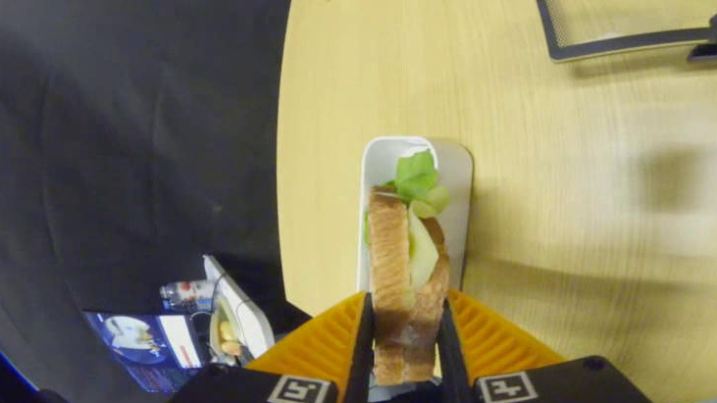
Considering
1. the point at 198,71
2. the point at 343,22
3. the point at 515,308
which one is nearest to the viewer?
the point at 515,308

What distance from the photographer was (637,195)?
126 mm

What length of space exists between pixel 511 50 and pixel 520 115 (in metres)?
0.06

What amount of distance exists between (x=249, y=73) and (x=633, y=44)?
2.618 ft

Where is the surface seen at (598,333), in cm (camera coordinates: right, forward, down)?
(14.9, 14.3, 10.7)

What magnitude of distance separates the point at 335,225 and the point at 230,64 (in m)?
0.61

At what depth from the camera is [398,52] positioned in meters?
0.26

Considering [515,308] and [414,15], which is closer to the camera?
[515,308]

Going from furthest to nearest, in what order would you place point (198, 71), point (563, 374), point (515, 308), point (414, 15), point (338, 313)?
1. point (198, 71)
2. point (414, 15)
3. point (515, 308)
4. point (338, 313)
5. point (563, 374)

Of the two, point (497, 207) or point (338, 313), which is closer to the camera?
point (338, 313)

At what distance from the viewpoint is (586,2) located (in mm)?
127

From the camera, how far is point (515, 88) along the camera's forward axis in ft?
0.59

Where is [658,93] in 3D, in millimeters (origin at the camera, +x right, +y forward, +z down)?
(169, 106, -66)

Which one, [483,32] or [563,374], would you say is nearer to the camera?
[563,374]

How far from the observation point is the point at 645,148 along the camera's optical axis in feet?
0.39

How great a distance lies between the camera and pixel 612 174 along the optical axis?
137 mm

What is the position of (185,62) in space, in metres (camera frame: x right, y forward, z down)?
(-0.437, 0.609, -0.364)

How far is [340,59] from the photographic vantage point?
331 mm

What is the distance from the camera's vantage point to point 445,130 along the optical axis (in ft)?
0.75

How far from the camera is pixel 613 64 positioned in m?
0.13

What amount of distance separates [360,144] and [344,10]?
0.21 meters

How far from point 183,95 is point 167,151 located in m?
0.17

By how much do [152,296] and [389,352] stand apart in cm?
92.9
